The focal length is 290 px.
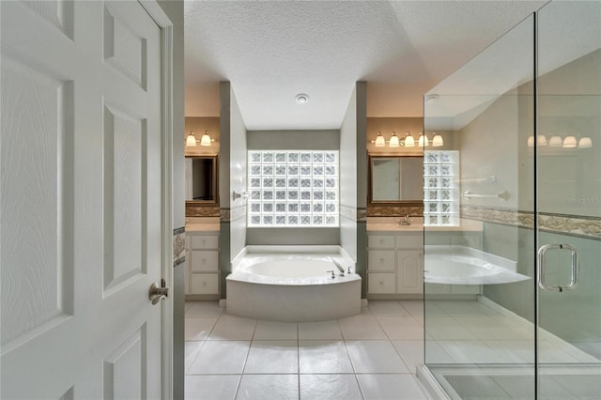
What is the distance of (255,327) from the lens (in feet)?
9.35

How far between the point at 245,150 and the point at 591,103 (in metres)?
3.87

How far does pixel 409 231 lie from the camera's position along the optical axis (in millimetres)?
3615

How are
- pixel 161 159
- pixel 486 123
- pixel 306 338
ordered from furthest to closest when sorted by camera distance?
pixel 306 338
pixel 486 123
pixel 161 159

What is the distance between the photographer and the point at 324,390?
193 centimetres

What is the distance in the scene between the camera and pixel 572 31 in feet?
4.86

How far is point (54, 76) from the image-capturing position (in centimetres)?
70

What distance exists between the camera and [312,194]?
4777mm

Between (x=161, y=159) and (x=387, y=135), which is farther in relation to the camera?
(x=387, y=135)

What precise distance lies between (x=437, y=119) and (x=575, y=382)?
1.76 meters

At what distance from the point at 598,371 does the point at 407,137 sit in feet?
10.9

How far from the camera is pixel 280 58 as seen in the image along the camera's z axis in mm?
2902

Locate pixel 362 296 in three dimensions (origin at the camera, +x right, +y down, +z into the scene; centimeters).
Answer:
(71, 111, 337)

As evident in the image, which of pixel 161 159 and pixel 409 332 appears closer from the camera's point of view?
pixel 161 159

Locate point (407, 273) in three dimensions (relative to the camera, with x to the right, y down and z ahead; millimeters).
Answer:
(1316, 910, 3604)

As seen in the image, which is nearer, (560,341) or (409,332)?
(560,341)

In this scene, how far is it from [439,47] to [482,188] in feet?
5.10

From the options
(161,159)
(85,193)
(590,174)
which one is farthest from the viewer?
(590,174)

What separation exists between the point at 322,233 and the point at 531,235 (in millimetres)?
3313

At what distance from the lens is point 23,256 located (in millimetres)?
634

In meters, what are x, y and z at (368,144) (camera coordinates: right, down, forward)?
(1.04, -0.85, 4.45)

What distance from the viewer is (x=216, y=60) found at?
294cm

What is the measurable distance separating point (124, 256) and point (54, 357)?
0.35 metres
